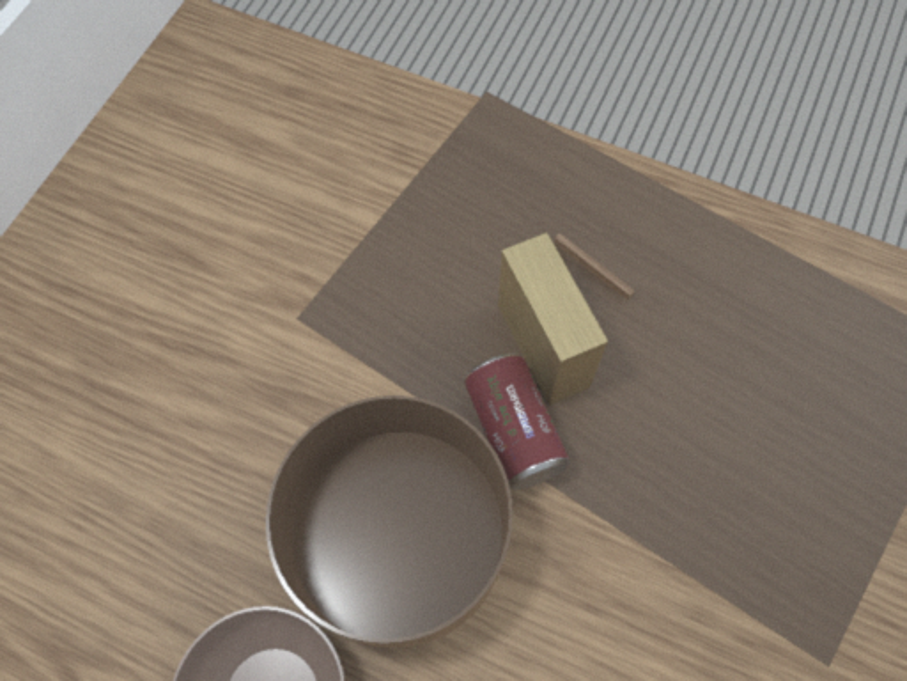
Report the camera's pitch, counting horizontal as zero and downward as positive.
66°
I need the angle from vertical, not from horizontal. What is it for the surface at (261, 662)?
88°
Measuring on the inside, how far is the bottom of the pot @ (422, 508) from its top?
3.9 inches
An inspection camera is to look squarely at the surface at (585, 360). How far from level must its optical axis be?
1°
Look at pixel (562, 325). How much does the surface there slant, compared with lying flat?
0°
